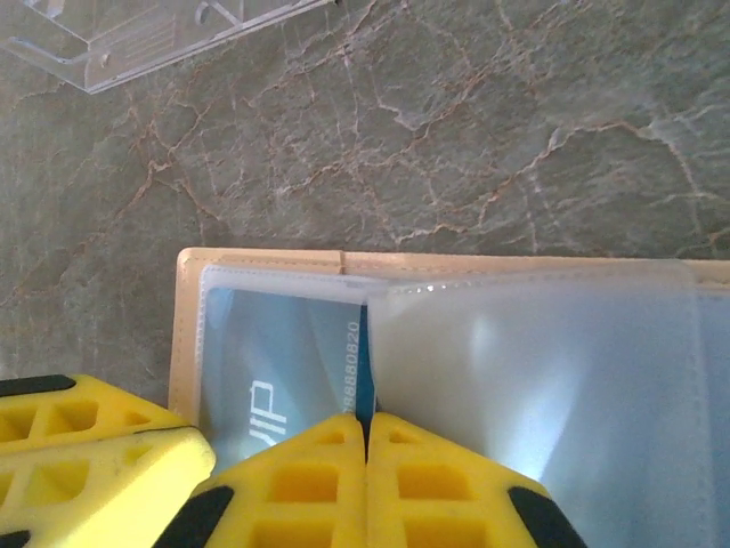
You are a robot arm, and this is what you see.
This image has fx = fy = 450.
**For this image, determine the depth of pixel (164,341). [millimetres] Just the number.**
148

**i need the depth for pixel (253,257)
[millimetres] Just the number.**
125

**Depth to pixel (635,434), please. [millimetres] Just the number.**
70

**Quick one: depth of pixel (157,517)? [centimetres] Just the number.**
9.7

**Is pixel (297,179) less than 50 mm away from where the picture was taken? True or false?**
False.

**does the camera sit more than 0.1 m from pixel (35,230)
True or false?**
True.

